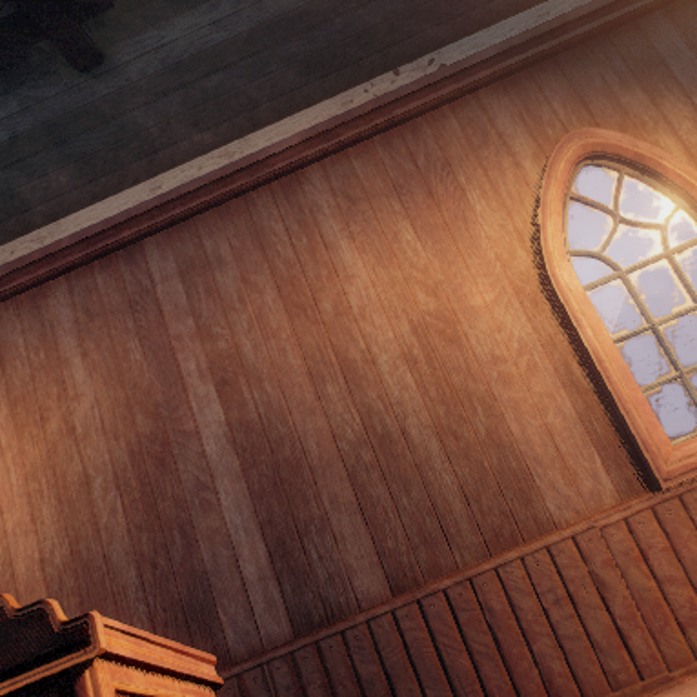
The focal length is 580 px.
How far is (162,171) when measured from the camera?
177 inches

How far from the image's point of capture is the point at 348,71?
444cm

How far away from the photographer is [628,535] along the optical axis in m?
3.05

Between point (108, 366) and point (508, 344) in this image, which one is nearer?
point (508, 344)

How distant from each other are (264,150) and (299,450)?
7.03 feet

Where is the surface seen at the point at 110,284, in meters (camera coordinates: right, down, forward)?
(-1.68, -0.44, 4.25)

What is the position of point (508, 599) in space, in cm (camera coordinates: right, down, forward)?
(88, 137, 309)

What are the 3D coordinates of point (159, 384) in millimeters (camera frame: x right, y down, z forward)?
(-1246, 249, 3940)

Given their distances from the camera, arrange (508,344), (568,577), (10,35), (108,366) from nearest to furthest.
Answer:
(568,577)
(508,344)
(108,366)
(10,35)

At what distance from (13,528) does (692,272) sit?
6472 cm

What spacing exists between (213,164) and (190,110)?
686 millimetres

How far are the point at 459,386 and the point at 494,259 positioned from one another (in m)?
0.87

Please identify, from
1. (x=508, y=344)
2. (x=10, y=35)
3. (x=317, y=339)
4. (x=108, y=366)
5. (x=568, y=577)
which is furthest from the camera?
(x=10, y=35)

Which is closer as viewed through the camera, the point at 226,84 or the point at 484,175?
the point at 484,175

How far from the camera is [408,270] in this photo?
3.82m

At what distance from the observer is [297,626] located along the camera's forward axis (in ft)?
10.8

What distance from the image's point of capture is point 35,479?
392cm

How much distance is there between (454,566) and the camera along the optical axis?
323 cm

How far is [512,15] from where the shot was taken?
4.30m

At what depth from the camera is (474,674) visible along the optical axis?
301cm

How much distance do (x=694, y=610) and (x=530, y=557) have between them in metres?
0.85

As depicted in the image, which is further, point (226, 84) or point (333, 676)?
point (226, 84)

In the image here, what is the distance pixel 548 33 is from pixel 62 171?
3.75m
